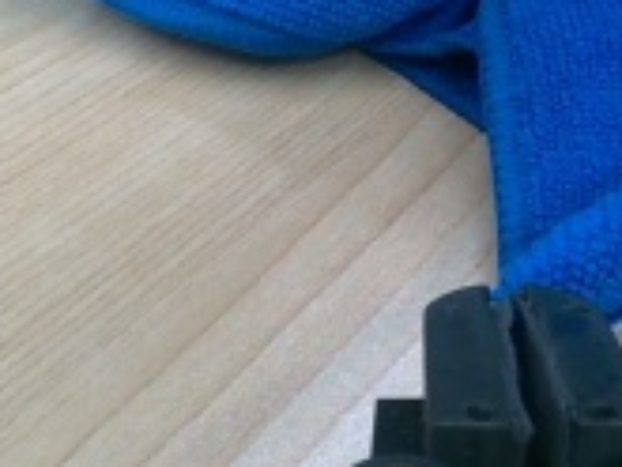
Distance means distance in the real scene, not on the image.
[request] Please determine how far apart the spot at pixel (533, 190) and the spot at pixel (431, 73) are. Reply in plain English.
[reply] They're about 4.3 centimetres apart.
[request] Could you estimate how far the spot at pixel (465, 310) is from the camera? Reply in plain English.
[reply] Maybe 9.9 centimetres.
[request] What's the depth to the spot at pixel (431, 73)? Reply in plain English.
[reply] Looks like 17.8 centimetres.
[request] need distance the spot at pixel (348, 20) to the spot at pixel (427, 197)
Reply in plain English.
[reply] Around 4.3 centimetres.
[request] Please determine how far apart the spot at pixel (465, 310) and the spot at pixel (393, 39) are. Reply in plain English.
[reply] Roughly 9.6 centimetres.
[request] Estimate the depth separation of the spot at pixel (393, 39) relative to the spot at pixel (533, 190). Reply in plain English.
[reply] Approximately 3.4 centimetres.
